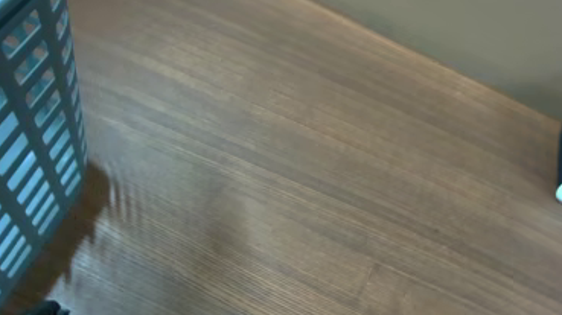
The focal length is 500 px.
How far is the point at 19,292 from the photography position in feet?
1.38

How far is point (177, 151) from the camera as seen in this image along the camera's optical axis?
1.650 feet

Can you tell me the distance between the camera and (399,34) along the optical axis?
62.4cm

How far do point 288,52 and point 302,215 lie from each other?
0.21 metres

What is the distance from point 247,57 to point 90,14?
7.23 inches

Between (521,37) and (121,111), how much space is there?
1.475 ft

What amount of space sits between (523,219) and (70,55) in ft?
1.50

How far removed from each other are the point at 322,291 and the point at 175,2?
38.2cm

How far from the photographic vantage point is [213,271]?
0.45 m

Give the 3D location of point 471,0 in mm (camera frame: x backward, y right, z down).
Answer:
(-543, 216, -178)

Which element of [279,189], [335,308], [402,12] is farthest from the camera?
[402,12]

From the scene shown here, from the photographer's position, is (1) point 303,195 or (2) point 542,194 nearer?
(1) point 303,195

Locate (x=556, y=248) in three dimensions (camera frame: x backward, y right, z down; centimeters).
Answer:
(-50.0, 29.2, 9.7)

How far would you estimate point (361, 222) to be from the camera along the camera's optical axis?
488mm

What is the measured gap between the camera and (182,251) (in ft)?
1.49

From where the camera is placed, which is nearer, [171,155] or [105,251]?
[105,251]

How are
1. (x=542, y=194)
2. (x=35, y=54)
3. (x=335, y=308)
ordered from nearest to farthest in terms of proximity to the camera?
1. (x=35, y=54)
2. (x=335, y=308)
3. (x=542, y=194)

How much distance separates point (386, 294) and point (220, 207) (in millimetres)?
176

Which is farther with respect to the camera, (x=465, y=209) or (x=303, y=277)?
(x=465, y=209)

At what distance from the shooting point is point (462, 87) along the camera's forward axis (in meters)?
0.59

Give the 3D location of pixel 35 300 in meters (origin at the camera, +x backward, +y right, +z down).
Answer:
(-0.418, -0.199, 0.117)

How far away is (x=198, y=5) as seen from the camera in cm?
60.5

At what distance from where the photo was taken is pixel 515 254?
1.612 feet
